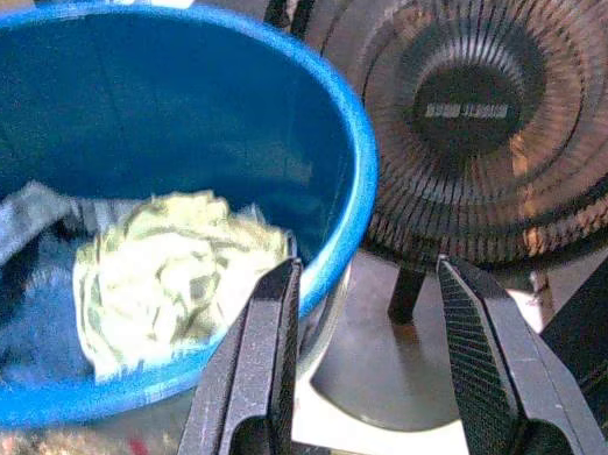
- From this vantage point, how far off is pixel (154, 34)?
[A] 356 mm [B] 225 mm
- [A]
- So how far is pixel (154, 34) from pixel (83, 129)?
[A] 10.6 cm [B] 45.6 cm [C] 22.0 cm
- [A]
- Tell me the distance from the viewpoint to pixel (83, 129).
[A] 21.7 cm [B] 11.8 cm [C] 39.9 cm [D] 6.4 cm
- [C]
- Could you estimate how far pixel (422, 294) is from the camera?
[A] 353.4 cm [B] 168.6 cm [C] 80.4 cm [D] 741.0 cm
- [C]
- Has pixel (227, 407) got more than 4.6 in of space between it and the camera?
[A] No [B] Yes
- [A]
